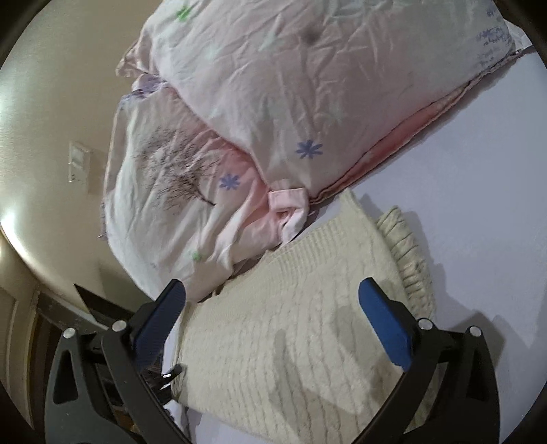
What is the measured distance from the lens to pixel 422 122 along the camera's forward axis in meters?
0.157

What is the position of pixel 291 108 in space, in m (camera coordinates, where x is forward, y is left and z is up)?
(0.164, -0.018, 0.102)

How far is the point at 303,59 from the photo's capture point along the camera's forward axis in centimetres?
12.8

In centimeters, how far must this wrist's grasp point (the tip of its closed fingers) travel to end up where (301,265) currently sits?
9.7

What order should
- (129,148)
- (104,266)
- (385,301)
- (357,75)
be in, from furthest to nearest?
(104,266) → (129,148) → (357,75) → (385,301)

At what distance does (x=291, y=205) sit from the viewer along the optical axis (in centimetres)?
24.6

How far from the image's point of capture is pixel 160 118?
235 millimetres

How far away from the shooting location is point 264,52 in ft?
0.422

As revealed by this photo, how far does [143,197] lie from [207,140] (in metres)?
0.134

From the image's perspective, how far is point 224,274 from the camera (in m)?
0.349

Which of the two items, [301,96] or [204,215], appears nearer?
[301,96]

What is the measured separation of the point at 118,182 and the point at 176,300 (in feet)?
1.014

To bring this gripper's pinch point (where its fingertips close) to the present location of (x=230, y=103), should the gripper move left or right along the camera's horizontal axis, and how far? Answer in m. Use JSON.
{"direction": "left", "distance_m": 0.041}

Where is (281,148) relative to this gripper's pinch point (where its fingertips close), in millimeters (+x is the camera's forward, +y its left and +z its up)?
(69, -9, 112)

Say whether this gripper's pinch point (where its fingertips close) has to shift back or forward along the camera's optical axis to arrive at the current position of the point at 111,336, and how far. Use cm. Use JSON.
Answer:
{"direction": "back", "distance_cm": 7.4}

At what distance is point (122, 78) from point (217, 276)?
435 mm

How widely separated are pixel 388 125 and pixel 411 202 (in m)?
0.078

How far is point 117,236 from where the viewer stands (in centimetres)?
36.7

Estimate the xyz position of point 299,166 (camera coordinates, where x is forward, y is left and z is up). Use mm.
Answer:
(212, -30, 61)

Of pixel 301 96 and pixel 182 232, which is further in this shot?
pixel 182 232

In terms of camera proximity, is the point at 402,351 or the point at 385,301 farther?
the point at 385,301

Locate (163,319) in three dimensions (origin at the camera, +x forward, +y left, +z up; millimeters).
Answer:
(83, 51, -45)

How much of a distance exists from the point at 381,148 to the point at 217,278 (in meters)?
0.324

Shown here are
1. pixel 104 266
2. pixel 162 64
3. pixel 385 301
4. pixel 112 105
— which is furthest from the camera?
pixel 104 266

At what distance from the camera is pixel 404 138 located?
177mm

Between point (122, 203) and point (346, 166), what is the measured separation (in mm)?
353

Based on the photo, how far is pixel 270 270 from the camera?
0.266 meters
